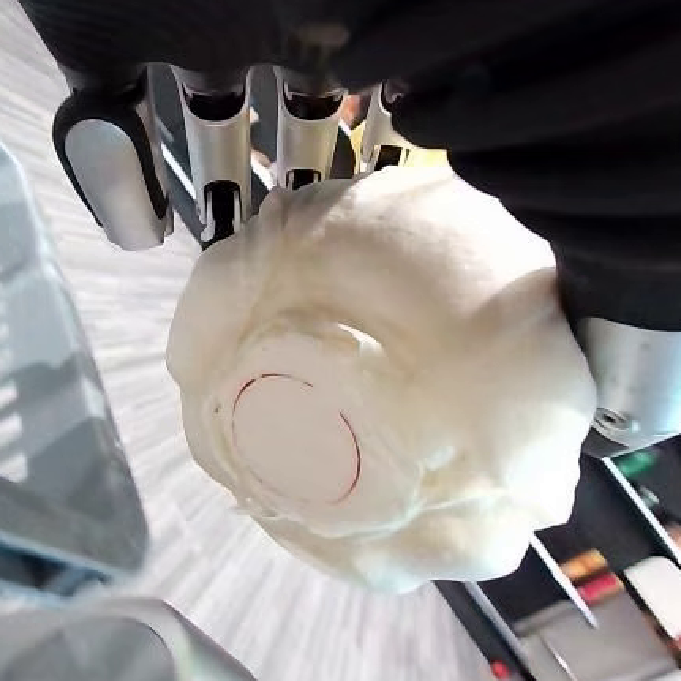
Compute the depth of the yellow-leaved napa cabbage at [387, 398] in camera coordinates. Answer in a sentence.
The yellow-leaved napa cabbage at [387, 398] sits 3.5 in from the camera.

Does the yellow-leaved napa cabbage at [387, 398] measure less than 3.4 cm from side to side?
nope

